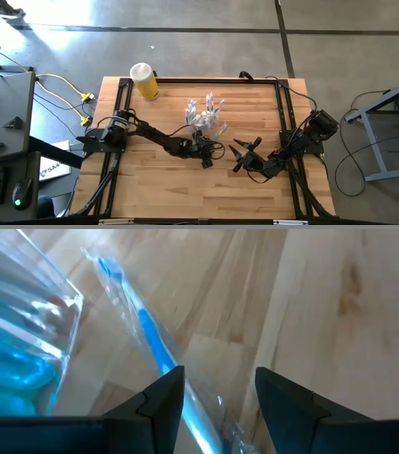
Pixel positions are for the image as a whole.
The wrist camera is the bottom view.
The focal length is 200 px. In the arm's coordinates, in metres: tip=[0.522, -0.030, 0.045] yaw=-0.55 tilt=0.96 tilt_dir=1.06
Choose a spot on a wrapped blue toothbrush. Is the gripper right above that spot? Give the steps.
Wrapped blue toothbrush: at (152, 350)
Going straight down, the gripper lands at: (219, 388)
Offset right in the image: about -0.042 m
Offset up in the image: about 0.025 m
Image right, in the arm's axes = (cos(yaw), sin(yaw)) = (cos(-0.55), sin(-0.55)) = (0.853, -0.523)
Image up, in the arm's axes = (-sin(yaw), cos(yaw)) = (0.523, 0.853)
Move = offset right * image right + offset up * image up = -0.042 * (0.853, -0.523) + 0.025 * (0.523, 0.853) = (-0.023, 0.043) m
Target = tip + move = (0.522, -0.030) + (-0.023, 0.043) = (0.499, 0.013) m
Length of the move = sqrt((-0.023)^2 + 0.043^2) = 0.049 m
Lined up (within 0.02 m)? 0.049 >= 0.02, so no
